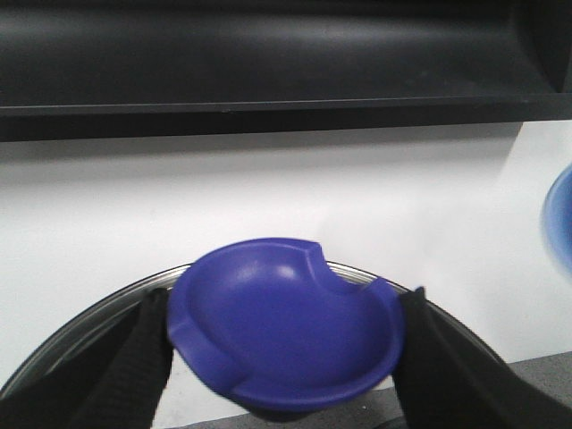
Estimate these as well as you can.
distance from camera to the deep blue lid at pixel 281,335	0.112 m
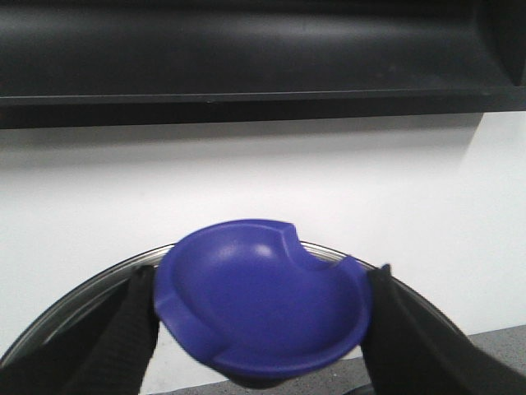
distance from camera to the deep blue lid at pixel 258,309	0.113 m
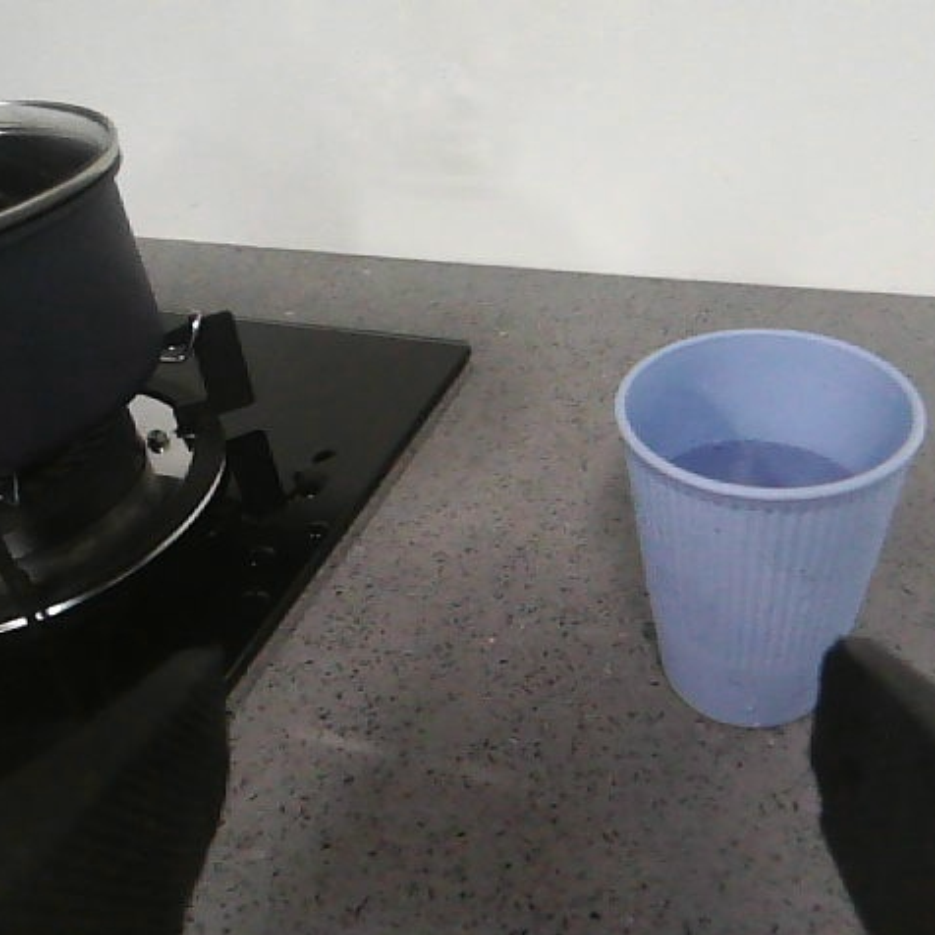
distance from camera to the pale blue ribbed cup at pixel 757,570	0.255 m
